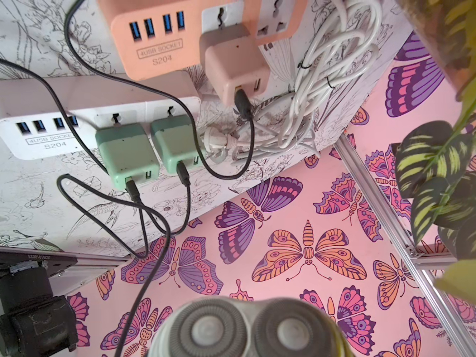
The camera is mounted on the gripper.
<question>the depth at the pink charger (cm)? Tell me briefly.</question>
<answer>About 17.8 centimetres from the camera.</answer>
<question>Edge to edge, how wide is the pink charger (cm)? Tell me briefly.</question>
<answer>It measures about 4.5 centimetres.</answer>
<question>please estimate depth for the white power strip
Give it in cm. Tell me briefly.</question>
<answer>Roughly 18.9 centimetres.</answer>
